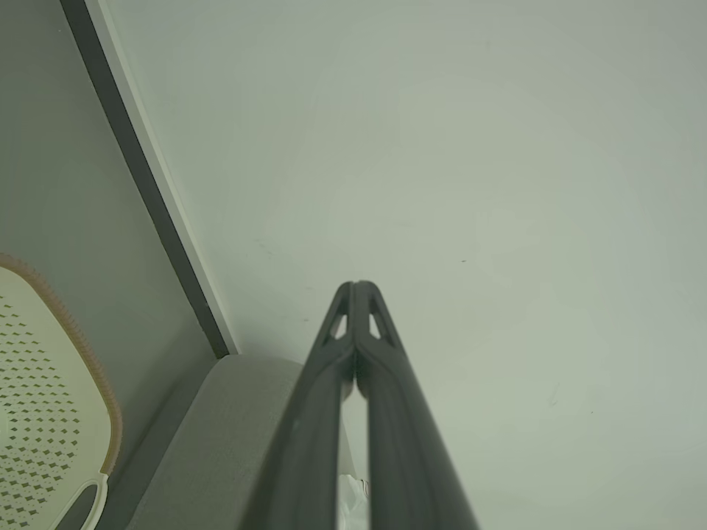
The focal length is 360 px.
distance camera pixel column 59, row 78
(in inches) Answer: ~20 inches
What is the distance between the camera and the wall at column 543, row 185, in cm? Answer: ~58 centimetres
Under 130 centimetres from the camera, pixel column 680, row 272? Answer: Yep
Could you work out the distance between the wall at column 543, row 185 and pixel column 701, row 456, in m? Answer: ~0.98 metres
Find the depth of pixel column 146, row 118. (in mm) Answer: ~580 millimetres
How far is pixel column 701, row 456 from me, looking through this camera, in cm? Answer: ~90 centimetres
